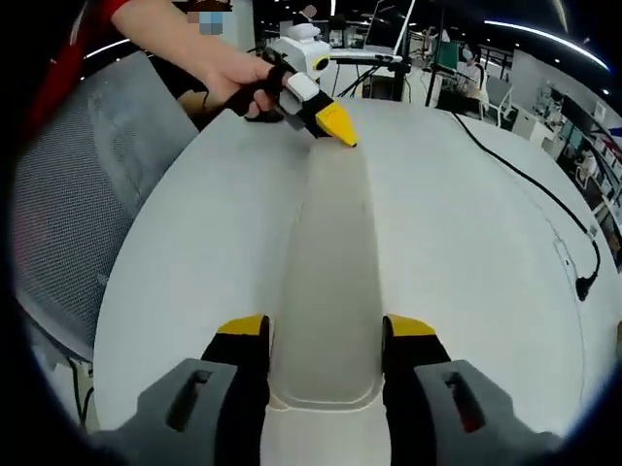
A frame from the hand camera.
<question>Camera-to-white table at column 466, row 243 range (centimeters)?</question>
<answer>16.1 centimetres, roughly.</answer>
<question>Camera-to-long pale cutlery case at column 330, row 272 range (centimeters)?</question>
<answer>10.8 centimetres, roughly.</answer>
<question>Camera-to-surface at column 228, row 169 range (centimeters)?</question>
<answer>24.2 centimetres, roughly.</answer>
